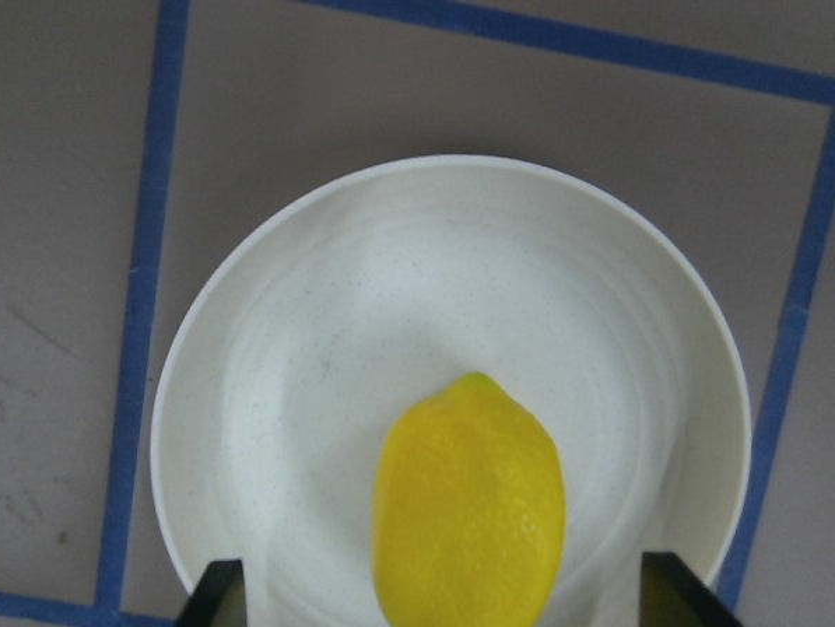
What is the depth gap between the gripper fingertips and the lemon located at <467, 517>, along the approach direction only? About 2.3 centimeters.
